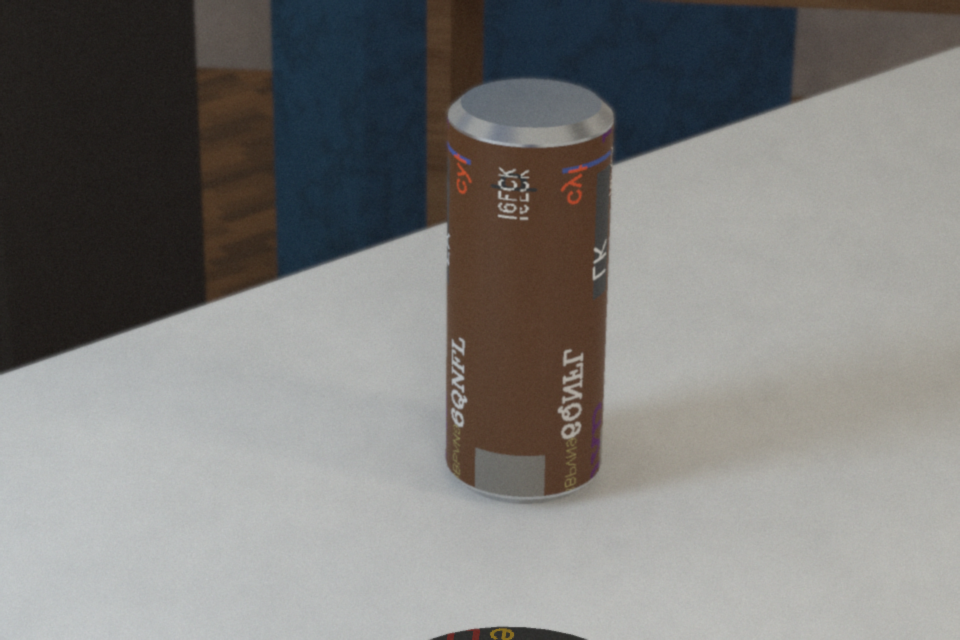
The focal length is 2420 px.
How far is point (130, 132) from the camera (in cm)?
224.7
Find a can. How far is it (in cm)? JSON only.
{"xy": [527, 287], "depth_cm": 76.9}
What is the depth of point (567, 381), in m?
0.787
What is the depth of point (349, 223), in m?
2.469
